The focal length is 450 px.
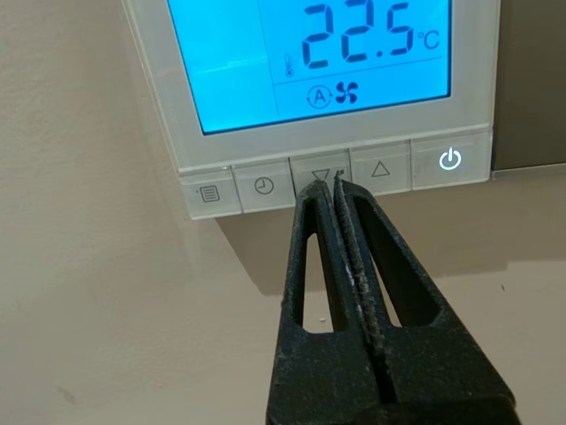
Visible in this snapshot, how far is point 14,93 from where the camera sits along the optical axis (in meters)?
0.12

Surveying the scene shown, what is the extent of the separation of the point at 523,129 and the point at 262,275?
3.45 inches

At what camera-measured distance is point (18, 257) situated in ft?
0.49

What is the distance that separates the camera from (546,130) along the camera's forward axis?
0.364 feet

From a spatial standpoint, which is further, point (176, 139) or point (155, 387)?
point (155, 387)

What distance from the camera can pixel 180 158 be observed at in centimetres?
11.6

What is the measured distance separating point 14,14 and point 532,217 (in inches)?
6.22

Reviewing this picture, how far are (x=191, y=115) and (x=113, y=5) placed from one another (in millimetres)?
36

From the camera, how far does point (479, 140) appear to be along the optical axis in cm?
11.1

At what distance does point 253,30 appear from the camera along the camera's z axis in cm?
10.3

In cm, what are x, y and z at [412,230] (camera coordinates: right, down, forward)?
(4.1, 0.6, 14.2)

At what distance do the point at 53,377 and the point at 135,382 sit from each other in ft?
0.11

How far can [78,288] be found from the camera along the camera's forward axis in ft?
0.51

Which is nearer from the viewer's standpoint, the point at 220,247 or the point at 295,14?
the point at 295,14

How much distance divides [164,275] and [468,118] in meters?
0.10

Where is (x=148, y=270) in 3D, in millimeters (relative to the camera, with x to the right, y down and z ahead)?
(-46, 20, 151)

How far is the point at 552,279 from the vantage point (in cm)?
15.0

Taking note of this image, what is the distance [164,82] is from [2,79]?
5.3cm

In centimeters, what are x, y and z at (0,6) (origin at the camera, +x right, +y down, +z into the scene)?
(-7.4, -5.3, 11.5)

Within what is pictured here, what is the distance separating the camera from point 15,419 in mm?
187
